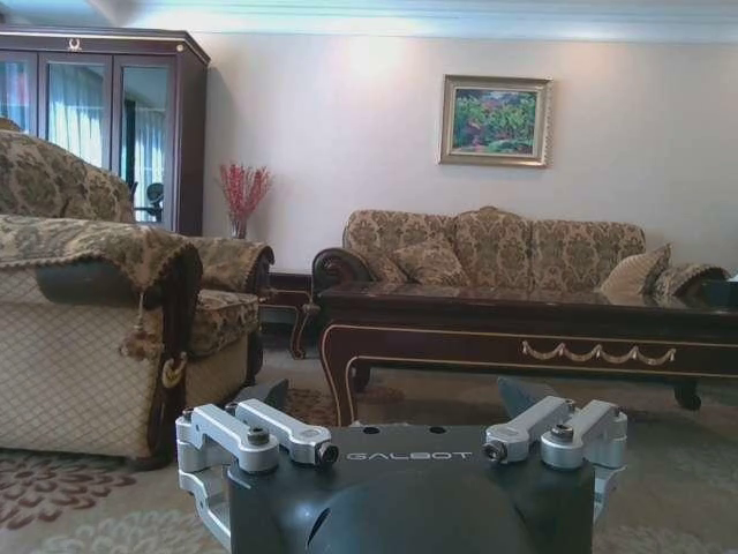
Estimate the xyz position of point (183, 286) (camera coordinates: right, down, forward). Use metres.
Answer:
(-0.518, 0.006, 1.249)

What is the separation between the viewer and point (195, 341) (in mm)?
1400

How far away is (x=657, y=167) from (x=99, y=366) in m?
3.680

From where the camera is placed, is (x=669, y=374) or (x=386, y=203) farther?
(x=386, y=203)

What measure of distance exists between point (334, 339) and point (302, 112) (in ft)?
8.265

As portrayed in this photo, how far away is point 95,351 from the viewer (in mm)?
1170

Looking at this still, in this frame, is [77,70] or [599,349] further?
[77,70]

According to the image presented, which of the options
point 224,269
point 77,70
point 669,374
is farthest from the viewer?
point 77,70

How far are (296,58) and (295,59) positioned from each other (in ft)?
0.040

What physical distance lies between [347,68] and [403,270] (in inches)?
64.72

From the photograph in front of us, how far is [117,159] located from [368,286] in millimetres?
2312

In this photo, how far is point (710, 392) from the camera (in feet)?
7.604

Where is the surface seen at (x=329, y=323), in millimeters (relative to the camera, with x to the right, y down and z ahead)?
(-129, 118, 1378)

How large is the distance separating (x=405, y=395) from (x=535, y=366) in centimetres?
83.0

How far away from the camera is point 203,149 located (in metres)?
3.402

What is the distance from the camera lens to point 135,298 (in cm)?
109.1

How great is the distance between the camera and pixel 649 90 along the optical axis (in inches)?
129.50

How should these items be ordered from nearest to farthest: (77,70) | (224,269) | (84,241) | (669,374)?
(84,241) < (669,374) < (224,269) < (77,70)

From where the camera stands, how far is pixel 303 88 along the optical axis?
3388 mm

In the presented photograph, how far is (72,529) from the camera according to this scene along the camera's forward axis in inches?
37.84

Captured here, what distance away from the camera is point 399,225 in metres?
3.112

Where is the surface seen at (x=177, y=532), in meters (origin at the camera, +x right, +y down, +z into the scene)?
(-0.422, 0.536, 0.977)

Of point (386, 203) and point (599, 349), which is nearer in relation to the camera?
point (599, 349)
